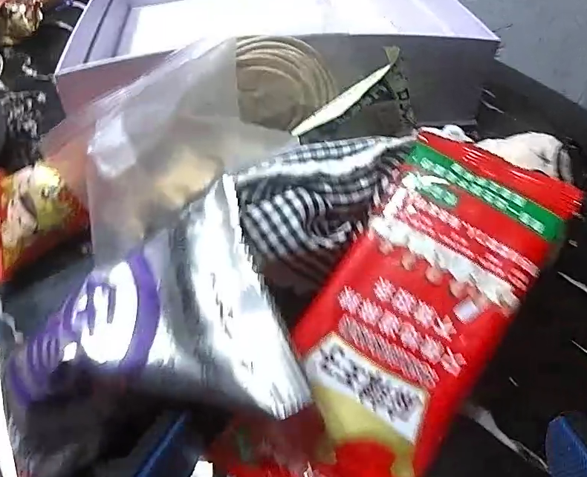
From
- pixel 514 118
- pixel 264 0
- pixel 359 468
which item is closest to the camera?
pixel 359 468

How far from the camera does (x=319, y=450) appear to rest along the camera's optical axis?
123mm

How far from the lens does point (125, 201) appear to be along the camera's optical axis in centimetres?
14.6

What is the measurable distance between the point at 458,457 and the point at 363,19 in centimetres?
32.5

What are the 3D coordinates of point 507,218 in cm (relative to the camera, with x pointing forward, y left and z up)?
(12.8, -6.5, 0.7)

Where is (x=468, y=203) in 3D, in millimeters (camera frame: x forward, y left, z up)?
(133, -53, 11)

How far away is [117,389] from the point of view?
0.361 feet

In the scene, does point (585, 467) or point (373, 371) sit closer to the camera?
point (585, 467)

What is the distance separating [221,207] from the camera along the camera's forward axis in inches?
4.95

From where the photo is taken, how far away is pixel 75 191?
161 mm

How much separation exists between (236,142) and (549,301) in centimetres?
14.4

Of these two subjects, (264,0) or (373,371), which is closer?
(373,371)

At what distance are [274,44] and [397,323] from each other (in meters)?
0.13

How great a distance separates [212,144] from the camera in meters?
0.15

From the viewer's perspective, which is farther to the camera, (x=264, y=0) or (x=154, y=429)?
(x=264, y=0)

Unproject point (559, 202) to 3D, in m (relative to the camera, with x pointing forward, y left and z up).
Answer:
(0.128, -0.084, 0.013)

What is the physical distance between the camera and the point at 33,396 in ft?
0.34

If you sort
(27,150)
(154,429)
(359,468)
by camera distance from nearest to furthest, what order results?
(154,429), (359,468), (27,150)

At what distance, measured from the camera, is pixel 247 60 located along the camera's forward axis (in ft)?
0.59

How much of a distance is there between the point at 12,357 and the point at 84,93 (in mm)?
126

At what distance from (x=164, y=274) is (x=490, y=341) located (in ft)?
0.30

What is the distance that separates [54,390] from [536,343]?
171mm

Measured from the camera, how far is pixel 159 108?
14.5 cm
